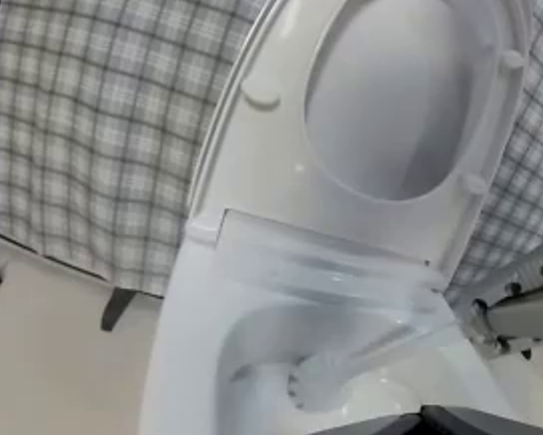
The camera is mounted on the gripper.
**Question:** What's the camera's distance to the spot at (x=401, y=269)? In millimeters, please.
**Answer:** 391

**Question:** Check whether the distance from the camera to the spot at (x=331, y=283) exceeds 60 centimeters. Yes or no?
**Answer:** no

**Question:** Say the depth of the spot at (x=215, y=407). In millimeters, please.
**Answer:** 206

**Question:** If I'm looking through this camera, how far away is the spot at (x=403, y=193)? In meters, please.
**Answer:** 0.392

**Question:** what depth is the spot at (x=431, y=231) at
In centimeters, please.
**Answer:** 38.6

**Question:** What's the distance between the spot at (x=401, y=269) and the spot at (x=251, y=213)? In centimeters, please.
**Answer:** 21.5

